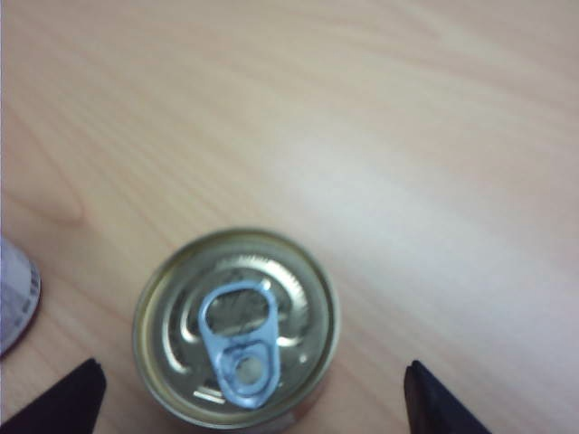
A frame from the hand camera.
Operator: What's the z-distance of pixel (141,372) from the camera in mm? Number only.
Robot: 107
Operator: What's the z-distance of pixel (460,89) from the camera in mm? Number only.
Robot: 218
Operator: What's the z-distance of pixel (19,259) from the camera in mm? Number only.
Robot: 148
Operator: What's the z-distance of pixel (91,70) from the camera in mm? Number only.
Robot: 233
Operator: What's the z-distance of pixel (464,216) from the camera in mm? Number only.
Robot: 175
